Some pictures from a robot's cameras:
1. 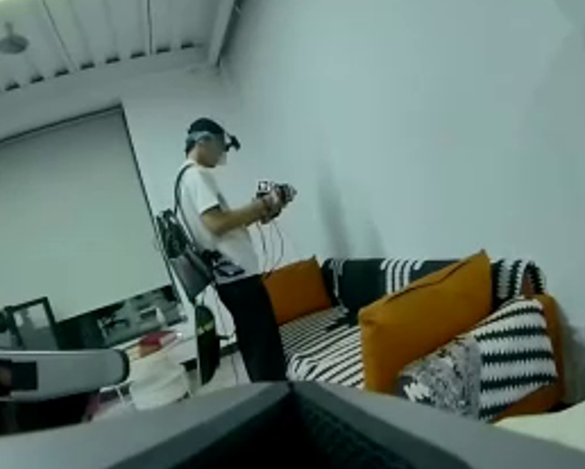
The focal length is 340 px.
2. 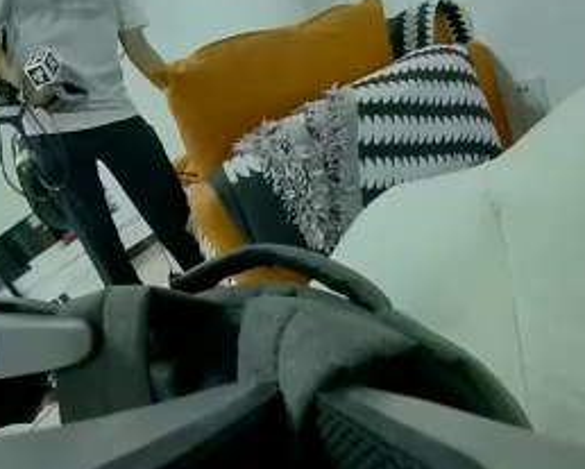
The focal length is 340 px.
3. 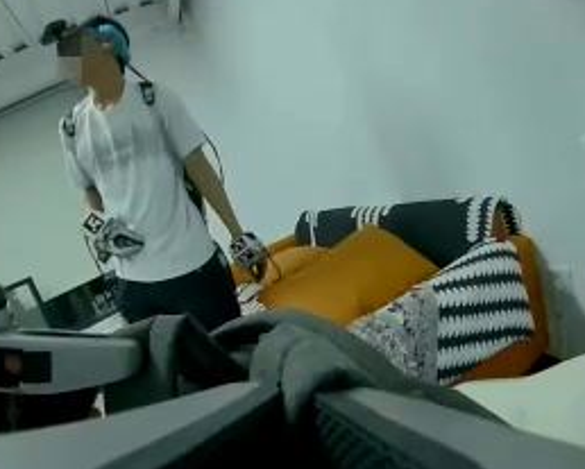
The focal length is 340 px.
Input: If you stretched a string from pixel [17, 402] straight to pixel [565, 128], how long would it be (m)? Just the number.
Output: 0.98
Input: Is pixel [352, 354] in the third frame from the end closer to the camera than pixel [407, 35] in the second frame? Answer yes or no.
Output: no
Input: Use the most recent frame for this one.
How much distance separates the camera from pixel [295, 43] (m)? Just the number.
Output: 1.46
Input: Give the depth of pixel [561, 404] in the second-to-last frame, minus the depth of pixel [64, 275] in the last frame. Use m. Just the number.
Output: -2.41
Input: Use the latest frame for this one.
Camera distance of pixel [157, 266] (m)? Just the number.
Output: 1.12
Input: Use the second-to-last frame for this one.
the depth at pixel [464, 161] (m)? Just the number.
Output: 0.54
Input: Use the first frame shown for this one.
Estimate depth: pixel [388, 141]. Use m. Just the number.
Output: 1.43
